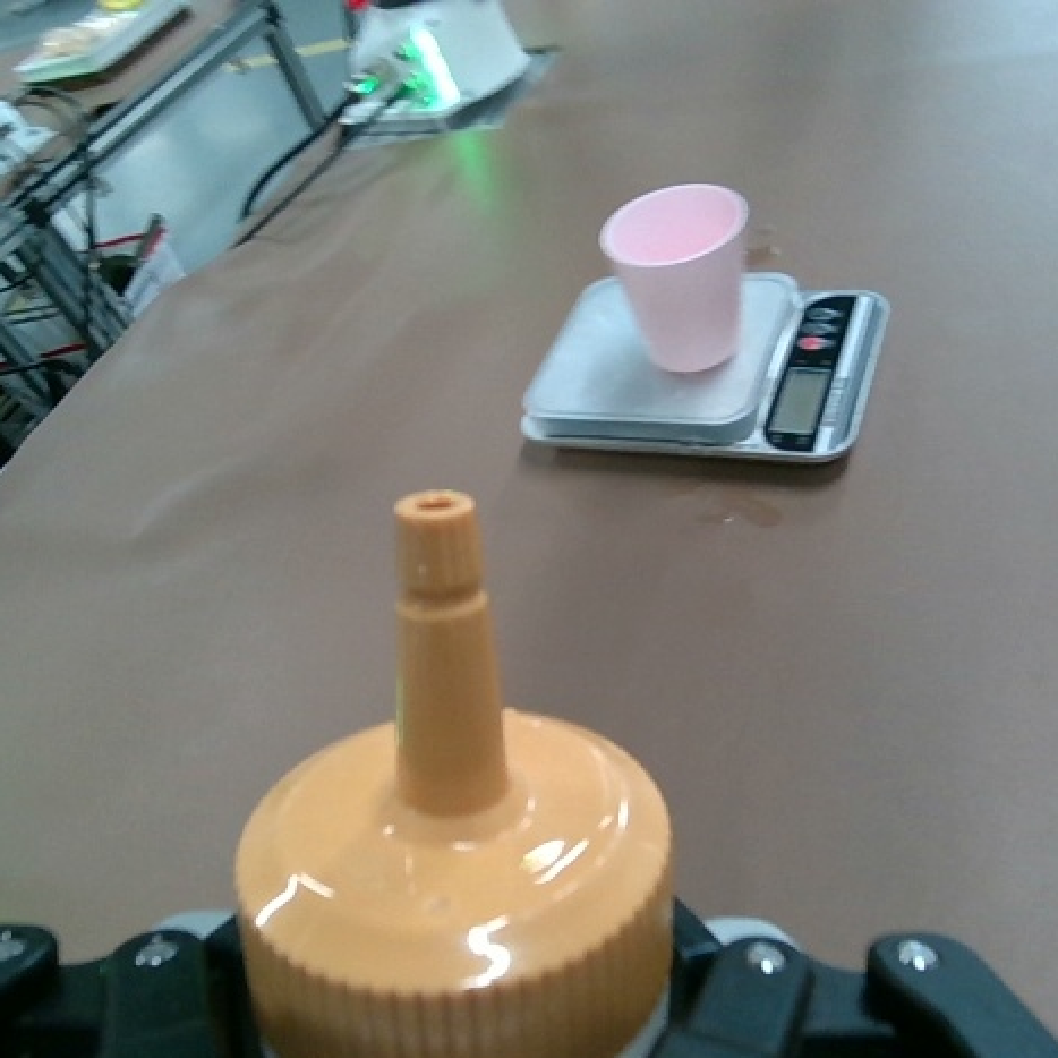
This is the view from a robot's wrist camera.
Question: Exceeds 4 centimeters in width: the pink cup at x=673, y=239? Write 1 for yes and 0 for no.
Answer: 1

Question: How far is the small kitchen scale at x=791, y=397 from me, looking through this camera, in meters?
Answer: 0.503

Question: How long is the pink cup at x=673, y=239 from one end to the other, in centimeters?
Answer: 10.2

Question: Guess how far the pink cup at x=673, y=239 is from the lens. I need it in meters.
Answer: 0.511

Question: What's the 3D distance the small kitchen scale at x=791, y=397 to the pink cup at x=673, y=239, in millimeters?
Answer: 115

